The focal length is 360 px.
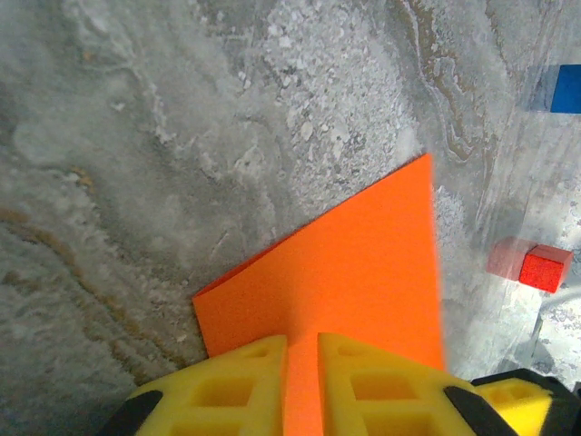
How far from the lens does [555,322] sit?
615 mm

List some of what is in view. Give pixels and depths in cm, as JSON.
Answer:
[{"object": "red cube", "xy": [545, 268], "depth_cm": 31.9}, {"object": "orange paper sheet", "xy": [363, 272], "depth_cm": 11.5}]

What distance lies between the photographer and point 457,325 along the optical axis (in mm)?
219

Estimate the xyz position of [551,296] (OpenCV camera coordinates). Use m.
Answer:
(0.441, 0.134, 0.606)

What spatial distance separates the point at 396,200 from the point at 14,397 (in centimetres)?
10.6

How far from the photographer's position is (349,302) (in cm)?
11.3

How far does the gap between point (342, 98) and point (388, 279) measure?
6.9 centimetres

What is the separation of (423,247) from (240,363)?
9.8 cm

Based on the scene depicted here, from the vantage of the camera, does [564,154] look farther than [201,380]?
Yes

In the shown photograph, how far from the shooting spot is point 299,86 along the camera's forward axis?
0.250 feet

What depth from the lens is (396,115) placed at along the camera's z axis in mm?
107

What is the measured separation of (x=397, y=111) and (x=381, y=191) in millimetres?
24

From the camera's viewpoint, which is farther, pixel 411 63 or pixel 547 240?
pixel 547 240

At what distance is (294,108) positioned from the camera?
0.253ft

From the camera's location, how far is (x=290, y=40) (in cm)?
7.2

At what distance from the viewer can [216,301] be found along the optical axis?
0.243ft

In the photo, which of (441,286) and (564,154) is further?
(564,154)

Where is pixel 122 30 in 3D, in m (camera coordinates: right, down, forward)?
(-0.024, -0.027, 0.050)
